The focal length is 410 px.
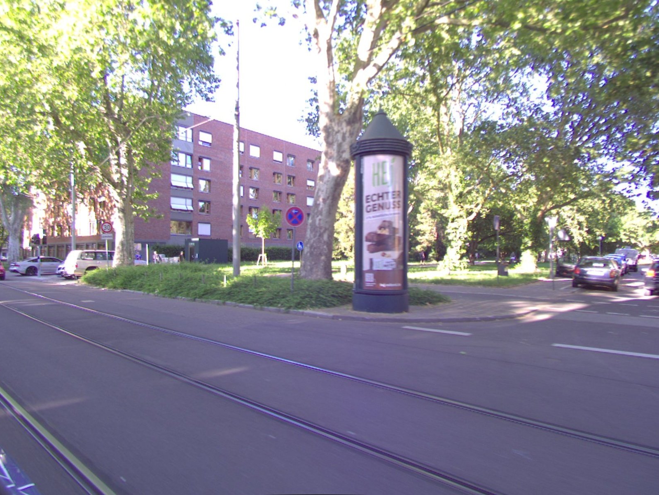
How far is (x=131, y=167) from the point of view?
77.1ft

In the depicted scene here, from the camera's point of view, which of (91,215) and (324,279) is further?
(91,215)

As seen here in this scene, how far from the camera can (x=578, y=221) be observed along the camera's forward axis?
252ft

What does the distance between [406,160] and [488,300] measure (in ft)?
17.9

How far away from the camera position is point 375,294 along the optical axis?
34.4ft

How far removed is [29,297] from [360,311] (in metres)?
12.6

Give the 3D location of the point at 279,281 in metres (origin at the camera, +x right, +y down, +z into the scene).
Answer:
(-1.66, 1.11, 13.79)

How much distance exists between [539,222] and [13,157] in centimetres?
3602

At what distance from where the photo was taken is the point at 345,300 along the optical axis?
485 inches

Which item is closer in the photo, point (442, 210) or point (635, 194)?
point (442, 210)

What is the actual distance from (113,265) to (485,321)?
815 inches

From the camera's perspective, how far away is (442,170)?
2732 centimetres

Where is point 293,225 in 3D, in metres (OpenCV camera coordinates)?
(-1.05, -0.62, 12.18)

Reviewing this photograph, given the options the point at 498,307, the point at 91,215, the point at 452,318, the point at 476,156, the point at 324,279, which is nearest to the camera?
the point at 452,318

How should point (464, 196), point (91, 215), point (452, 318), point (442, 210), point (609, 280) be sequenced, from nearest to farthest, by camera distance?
point (452, 318)
point (609, 280)
point (442, 210)
point (464, 196)
point (91, 215)

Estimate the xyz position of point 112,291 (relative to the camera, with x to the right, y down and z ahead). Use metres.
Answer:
(-9.95, 1.98, 18.58)

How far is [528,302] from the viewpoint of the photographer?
12.8m

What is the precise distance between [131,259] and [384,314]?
1863 centimetres

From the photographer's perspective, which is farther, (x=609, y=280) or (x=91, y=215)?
(x=91, y=215)

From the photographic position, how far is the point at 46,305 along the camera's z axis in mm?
12311

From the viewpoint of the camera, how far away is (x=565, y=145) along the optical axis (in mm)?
21385

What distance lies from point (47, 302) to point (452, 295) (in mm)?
13869

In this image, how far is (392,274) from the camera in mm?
10463
